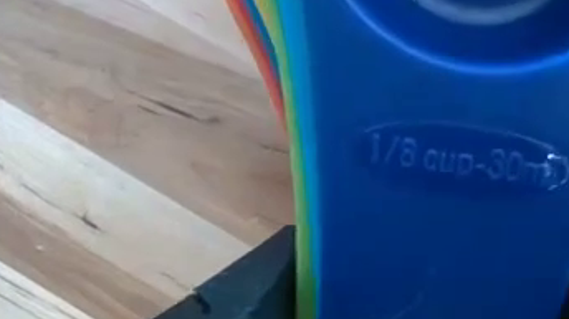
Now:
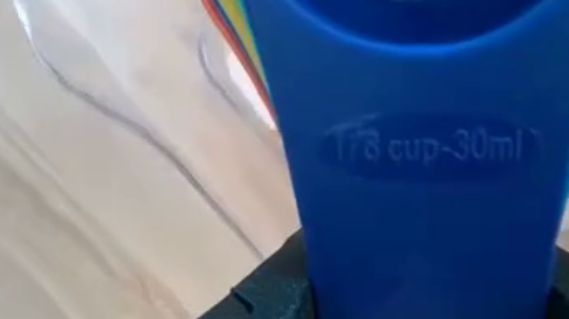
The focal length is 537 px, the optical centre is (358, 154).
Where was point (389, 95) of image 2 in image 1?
moved
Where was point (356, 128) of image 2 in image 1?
moved
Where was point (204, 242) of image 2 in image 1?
out of view
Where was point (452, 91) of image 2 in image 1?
moved
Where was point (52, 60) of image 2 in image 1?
out of view
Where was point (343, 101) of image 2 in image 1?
moved
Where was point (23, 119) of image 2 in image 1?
out of view
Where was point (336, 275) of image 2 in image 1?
on the gripper
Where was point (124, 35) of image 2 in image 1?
out of view
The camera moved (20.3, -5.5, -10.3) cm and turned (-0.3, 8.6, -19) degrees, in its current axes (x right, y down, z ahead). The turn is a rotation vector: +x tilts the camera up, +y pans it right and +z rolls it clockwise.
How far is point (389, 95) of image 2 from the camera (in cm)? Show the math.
Same point in image 1: it moved, so can't triangulate
Depth ~ 7.1 cm
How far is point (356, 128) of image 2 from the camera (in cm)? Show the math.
Same point in image 1: it moved, so can't triangulate
Depth ~ 7.3 cm
